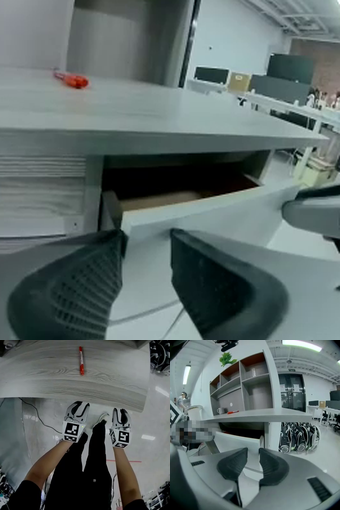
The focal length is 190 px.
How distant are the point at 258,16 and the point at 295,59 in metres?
2.545

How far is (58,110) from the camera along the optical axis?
3.27 inches

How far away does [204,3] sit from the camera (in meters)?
2.715

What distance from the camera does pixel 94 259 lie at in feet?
0.277

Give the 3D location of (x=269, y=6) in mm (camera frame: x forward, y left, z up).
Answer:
(2926, -2160, 3231)

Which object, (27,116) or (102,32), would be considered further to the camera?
(102,32)

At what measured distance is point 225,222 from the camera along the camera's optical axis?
0.143m

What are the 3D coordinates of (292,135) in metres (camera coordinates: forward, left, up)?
(0.162, -0.113, 0.028)

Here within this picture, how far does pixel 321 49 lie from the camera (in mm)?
3520

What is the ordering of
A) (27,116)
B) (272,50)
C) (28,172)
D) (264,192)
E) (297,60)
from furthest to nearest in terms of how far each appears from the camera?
(272,50)
(297,60)
(264,192)
(28,172)
(27,116)

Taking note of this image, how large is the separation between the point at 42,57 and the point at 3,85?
0.336 metres

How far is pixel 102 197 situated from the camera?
0.142 meters

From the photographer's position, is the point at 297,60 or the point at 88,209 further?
the point at 297,60

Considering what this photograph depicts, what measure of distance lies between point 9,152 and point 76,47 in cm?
45.3

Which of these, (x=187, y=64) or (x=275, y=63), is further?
(x=187, y=64)

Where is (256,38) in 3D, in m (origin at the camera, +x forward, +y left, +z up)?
(3.553, -2.016, 2.837)

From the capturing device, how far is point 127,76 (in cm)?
47.2

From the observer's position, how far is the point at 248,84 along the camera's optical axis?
2.312 metres

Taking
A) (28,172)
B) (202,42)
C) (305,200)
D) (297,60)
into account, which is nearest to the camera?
(28,172)

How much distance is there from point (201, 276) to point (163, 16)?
556mm

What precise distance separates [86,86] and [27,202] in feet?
0.415

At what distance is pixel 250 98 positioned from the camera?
2.346 metres

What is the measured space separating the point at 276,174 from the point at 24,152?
7.924 ft
